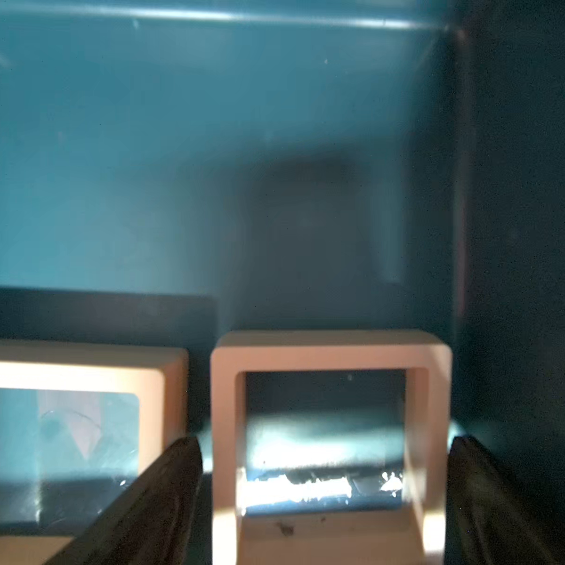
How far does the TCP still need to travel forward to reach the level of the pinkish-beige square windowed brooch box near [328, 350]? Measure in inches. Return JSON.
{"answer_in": 0.4}

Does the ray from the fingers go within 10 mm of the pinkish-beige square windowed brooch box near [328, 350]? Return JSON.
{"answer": false}

